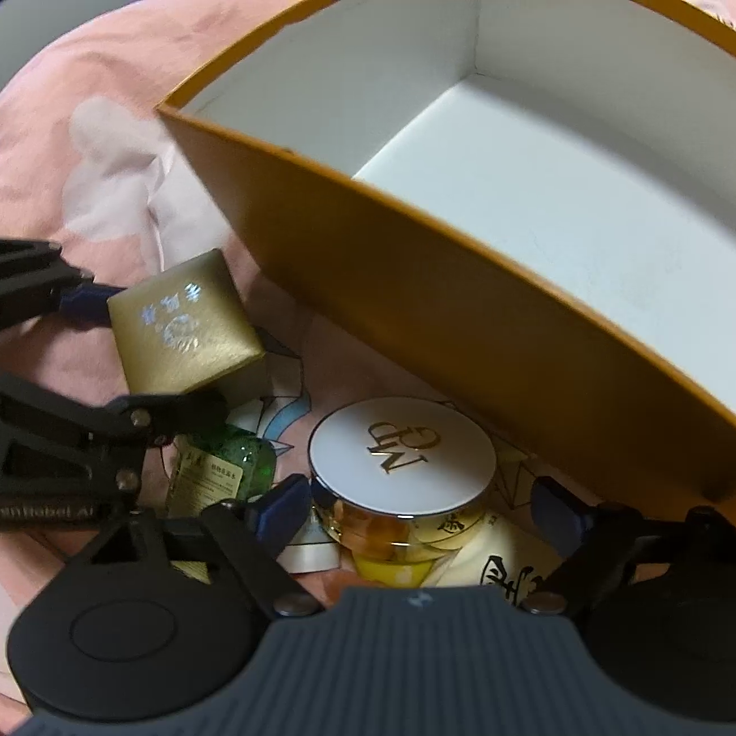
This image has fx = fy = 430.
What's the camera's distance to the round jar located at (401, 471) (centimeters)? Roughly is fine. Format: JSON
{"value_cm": 14}
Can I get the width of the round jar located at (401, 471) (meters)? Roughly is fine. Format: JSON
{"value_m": 0.06}
